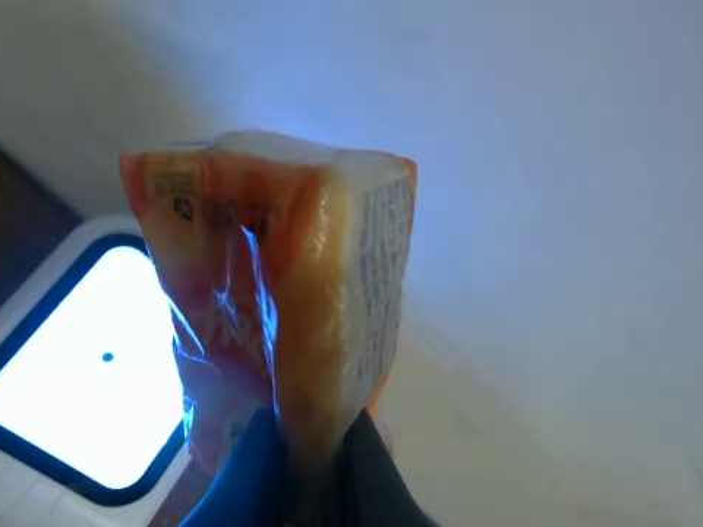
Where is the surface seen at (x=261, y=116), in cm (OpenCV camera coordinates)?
(-3.6, -5.8, 18.5)

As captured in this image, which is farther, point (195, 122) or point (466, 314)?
point (466, 314)

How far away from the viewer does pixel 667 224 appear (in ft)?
0.53

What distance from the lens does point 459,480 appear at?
319mm

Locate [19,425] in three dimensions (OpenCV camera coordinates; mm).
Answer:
(-109, 54, 146)

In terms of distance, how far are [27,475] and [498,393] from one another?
0.21 m

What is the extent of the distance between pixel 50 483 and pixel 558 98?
0.671 feet

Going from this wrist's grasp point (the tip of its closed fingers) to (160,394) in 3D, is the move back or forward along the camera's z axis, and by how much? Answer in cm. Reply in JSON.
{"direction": "forward", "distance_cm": 8.2}

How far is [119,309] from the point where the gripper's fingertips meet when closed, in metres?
0.11

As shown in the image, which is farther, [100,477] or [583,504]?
[583,504]

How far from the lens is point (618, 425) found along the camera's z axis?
230mm

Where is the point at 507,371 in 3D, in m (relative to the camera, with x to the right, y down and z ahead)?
(0.073, 0.051, 0.232)

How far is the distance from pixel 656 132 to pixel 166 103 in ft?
0.58

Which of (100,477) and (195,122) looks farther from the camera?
(195,122)

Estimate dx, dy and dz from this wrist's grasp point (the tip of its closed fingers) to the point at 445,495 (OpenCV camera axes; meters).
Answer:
(0.075, 0.128, 0.246)

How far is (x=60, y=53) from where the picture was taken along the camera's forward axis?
7.70 inches

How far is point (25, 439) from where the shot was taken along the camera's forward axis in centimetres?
14.6

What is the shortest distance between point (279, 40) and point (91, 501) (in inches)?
6.80

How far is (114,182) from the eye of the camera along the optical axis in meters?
0.24

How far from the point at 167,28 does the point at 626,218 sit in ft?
0.58

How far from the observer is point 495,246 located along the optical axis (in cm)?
18.9

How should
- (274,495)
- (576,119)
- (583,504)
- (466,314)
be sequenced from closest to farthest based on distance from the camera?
1. (274,495)
2. (576,119)
3. (466,314)
4. (583,504)

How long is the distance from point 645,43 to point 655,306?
0.10 meters

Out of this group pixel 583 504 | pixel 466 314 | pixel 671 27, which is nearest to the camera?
pixel 671 27

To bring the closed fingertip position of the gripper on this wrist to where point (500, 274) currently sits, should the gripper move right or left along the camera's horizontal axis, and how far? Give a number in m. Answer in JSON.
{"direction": "right", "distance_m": 0.069}

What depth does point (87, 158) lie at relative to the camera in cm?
23.5

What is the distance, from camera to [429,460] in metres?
0.32
